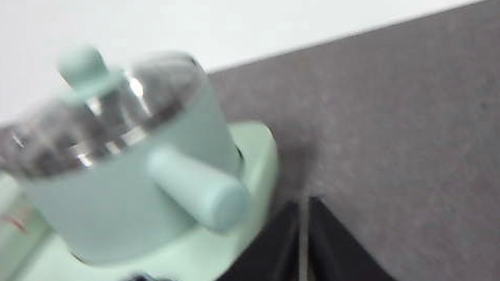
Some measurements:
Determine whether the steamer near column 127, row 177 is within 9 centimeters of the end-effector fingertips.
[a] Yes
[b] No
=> [b] No
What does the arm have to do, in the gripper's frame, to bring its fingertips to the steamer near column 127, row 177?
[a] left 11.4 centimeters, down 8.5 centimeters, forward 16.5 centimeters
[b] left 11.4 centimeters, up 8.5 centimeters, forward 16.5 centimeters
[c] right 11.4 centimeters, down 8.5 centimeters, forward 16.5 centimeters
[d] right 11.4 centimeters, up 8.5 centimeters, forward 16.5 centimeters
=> [a] left 11.4 centimeters, down 8.5 centimeters, forward 16.5 centimeters
